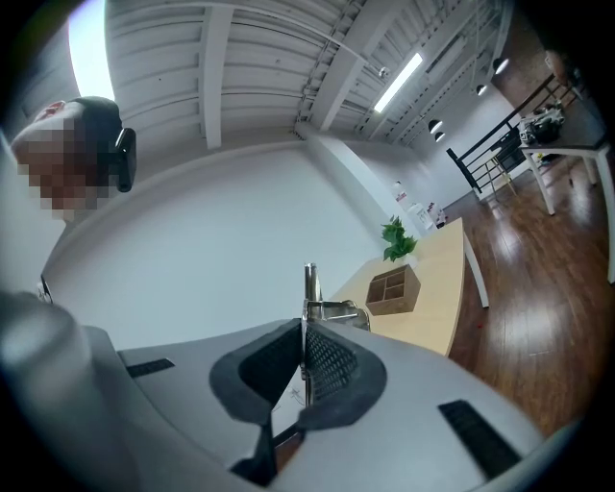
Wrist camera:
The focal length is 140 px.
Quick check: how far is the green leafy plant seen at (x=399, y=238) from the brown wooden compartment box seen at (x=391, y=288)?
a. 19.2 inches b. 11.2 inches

b.

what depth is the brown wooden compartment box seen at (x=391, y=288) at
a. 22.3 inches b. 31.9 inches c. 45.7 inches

a.

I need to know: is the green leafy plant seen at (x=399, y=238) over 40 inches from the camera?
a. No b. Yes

a.

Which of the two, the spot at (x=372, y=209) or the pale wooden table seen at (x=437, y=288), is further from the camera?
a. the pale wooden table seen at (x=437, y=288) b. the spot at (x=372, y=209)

b.

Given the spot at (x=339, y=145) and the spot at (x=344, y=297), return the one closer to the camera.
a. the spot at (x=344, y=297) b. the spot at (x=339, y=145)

a.

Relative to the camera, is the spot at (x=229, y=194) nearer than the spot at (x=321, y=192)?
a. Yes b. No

a.

